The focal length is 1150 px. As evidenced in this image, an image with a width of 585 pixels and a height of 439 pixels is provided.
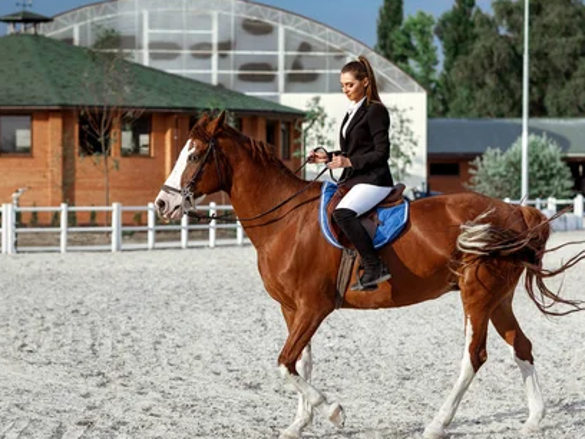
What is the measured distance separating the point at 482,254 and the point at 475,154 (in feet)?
162

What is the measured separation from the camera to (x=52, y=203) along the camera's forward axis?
37.7 m

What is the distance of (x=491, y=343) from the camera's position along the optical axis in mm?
12557

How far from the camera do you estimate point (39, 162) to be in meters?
37.8

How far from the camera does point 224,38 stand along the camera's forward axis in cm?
5010

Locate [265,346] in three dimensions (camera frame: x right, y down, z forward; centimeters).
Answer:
(-28, 135, 1221)

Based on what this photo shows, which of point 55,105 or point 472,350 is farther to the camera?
point 55,105

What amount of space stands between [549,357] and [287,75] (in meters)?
39.7

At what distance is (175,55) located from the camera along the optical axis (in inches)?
1982

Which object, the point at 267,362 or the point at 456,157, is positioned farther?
the point at 456,157

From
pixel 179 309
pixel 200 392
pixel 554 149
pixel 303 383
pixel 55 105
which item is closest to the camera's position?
pixel 303 383

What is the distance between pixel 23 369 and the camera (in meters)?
10.7

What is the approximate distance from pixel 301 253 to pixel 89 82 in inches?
1256

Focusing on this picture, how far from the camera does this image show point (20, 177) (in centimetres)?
3767

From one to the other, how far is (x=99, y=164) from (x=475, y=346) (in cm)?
3113

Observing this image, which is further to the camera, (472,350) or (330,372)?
(330,372)

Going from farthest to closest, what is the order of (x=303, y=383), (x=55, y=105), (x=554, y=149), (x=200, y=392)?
(x=554, y=149), (x=55, y=105), (x=200, y=392), (x=303, y=383)

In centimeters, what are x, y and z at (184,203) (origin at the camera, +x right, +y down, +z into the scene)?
(-73, -11, 777)

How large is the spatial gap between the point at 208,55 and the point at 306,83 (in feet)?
14.6

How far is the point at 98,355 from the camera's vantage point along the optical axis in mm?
11608

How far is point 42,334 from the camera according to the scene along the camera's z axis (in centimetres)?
1303

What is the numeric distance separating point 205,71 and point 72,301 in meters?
34.6

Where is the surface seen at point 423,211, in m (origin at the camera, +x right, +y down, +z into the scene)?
(0.92, -0.06, 8.16)
